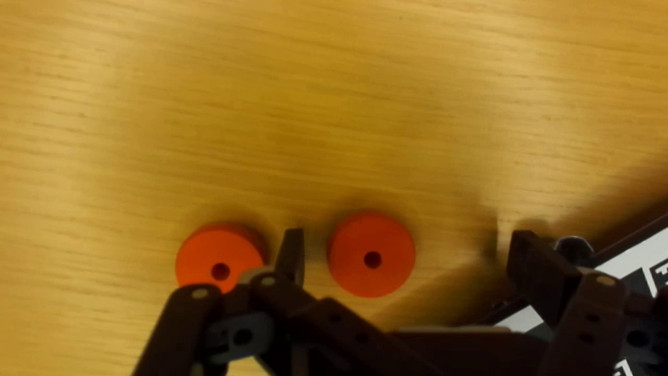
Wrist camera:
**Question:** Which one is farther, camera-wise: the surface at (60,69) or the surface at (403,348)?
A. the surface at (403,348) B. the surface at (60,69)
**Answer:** B

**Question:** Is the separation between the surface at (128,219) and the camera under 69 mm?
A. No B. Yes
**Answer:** A

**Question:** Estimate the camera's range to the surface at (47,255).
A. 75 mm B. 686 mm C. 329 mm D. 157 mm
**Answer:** D

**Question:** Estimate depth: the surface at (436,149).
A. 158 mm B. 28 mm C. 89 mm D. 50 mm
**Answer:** A

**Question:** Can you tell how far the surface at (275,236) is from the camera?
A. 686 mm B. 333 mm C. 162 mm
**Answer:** C

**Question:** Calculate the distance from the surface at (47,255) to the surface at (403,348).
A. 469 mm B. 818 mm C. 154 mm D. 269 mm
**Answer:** C

